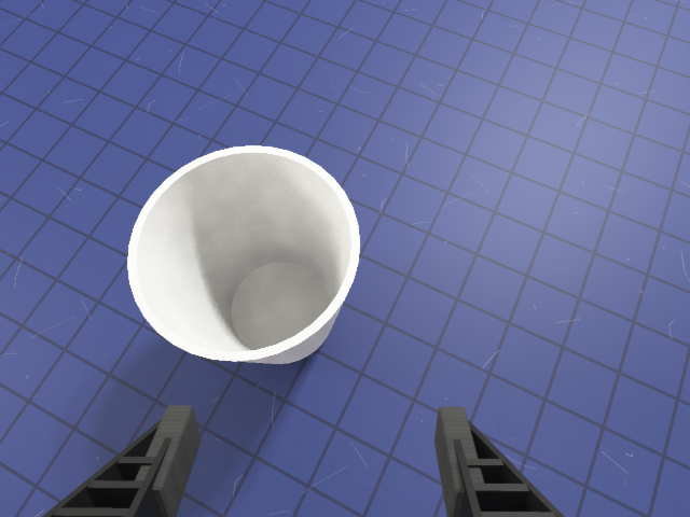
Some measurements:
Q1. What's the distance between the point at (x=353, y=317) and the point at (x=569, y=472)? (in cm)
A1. 12.6

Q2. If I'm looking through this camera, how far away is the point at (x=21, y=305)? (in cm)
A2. 25.7

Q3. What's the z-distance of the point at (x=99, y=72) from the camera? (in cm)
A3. 31.4

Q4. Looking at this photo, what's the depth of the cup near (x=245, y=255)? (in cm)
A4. 24.2

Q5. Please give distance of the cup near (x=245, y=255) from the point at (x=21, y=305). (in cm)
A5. 12.9

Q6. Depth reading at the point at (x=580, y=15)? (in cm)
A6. 32.3

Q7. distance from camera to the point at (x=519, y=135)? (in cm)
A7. 28.9

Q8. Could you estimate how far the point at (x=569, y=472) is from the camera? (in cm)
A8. 22.2

